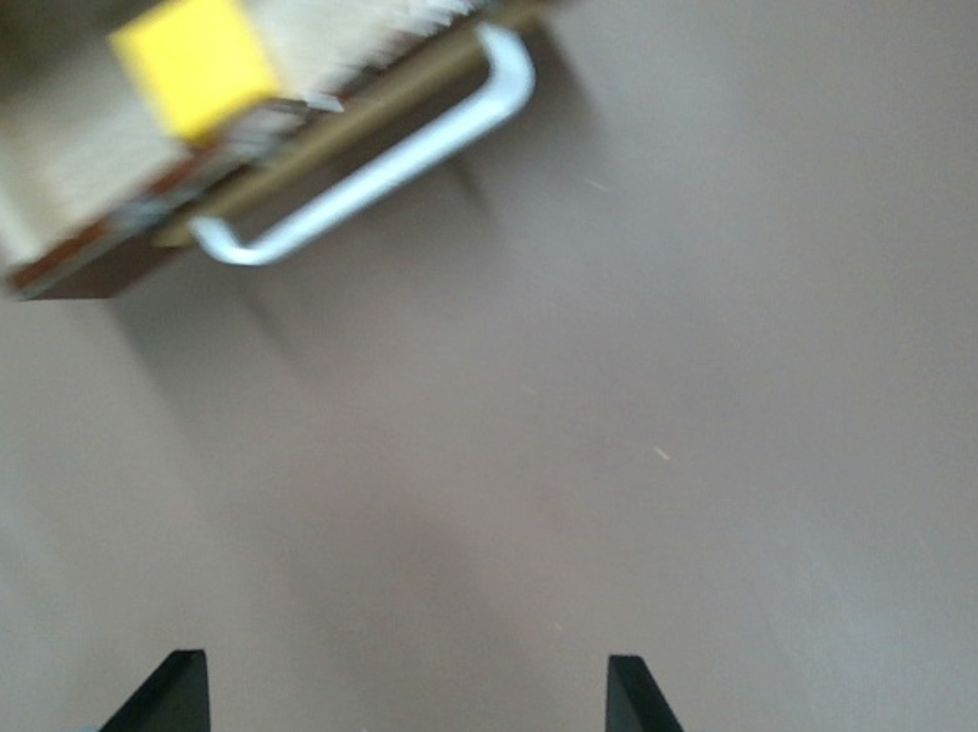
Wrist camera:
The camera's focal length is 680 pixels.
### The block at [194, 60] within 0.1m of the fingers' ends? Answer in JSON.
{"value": false}

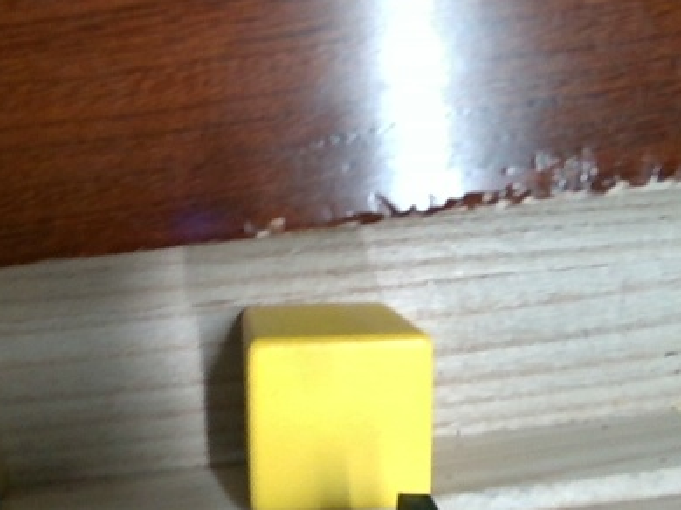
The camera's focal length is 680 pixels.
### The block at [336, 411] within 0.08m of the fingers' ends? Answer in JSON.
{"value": true}

